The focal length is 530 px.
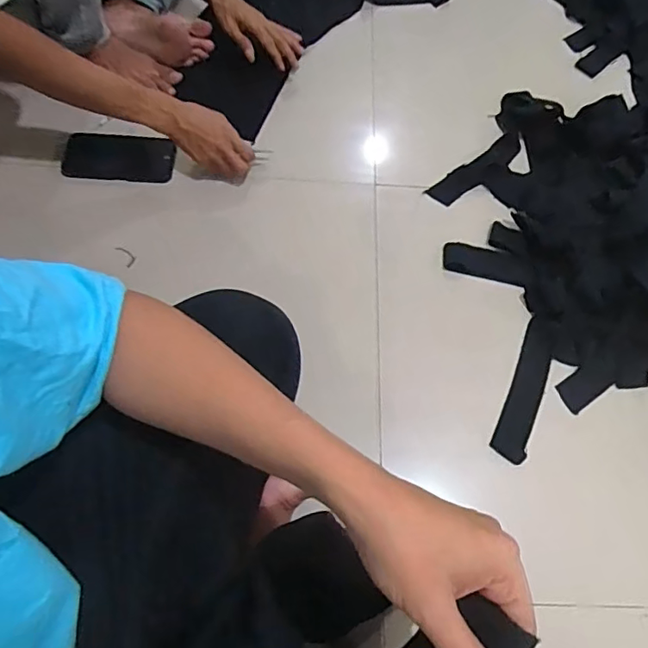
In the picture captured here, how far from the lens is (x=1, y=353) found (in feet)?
0.98

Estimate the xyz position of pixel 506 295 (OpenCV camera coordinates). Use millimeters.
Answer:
(271, -43, 785)

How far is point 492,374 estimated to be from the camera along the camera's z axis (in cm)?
72.6

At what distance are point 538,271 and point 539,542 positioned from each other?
1.242 feet

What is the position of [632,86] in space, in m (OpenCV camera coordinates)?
(0.568, -0.436, 0.968)

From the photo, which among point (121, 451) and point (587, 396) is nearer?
point (121, 451)

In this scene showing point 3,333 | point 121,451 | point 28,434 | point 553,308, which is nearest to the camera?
point 3,333

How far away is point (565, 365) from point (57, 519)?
0.65 meters

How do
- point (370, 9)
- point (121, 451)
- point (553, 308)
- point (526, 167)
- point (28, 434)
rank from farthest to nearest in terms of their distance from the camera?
point (370, 9) → point (526, 167) → point (553, 308) → point (121, 451) → point (28, 434)

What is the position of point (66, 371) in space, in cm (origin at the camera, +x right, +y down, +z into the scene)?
(-16.9, 3.2, 34.7)

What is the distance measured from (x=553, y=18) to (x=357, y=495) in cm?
110.6

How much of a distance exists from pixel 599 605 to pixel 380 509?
474mm

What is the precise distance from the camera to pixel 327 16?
3.340ft

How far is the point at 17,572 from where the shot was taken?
335 millimetres

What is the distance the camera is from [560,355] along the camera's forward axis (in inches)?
29.44

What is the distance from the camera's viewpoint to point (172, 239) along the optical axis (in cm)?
76.2

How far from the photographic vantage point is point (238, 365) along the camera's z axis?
38.5 cm

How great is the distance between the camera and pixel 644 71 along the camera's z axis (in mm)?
997

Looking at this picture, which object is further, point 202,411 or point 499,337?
point 499,337

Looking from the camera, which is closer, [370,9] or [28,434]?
[28,434]

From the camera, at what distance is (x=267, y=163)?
2.795ft

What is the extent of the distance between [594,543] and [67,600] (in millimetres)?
594

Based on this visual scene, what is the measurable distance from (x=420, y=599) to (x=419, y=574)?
14mm
